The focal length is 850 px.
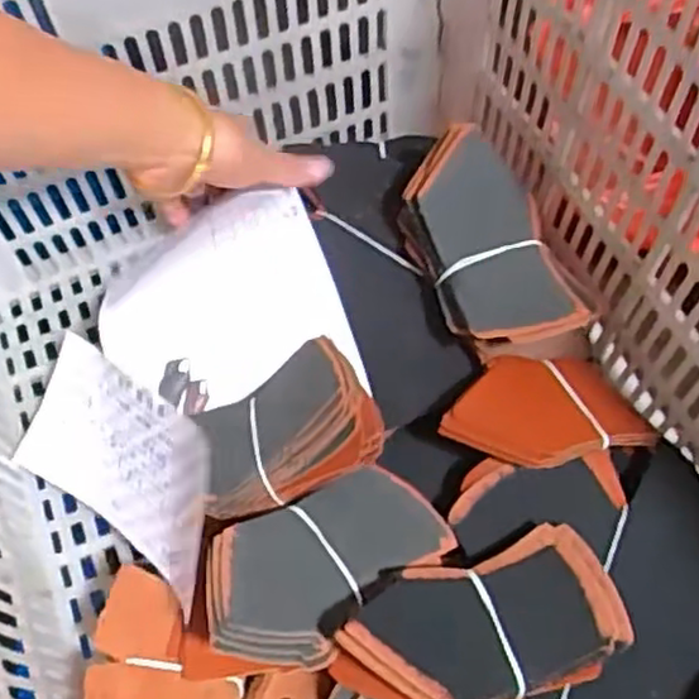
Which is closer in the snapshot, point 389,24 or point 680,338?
point 680,338

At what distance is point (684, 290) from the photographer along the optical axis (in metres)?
0.482

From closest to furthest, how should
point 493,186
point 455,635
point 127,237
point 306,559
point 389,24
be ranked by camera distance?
point 455,635 → point 306,559 → point 493,186 → point 389,24 → point 127,237

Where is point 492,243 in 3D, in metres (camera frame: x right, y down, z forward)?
(0.087, -0.065, 0.524)

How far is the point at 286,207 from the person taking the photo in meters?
0.546

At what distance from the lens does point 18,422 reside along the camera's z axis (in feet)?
1.879

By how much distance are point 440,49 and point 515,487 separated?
30.9 cm

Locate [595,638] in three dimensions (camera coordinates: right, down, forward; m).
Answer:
(0.122, 0.143, 0.426)

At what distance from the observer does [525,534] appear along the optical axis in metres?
0.471

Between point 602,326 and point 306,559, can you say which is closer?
point 306,559

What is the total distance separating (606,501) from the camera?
487 mm

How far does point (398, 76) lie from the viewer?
24.74 inches

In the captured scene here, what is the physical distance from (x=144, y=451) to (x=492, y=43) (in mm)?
342

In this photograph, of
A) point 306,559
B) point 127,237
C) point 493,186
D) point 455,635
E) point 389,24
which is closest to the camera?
point 455,635

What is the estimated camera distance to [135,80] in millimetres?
441

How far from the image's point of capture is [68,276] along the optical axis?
0.631 meters

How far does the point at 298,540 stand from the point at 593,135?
0.971ft

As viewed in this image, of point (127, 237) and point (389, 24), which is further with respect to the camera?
point (127, 237)

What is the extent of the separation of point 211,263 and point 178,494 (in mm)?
161

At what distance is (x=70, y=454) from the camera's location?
543 mm

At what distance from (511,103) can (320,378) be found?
230 millimetres

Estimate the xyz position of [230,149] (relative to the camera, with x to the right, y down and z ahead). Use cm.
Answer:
(-7.1, -11.9, 50.4)

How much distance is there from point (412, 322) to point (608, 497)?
163mm
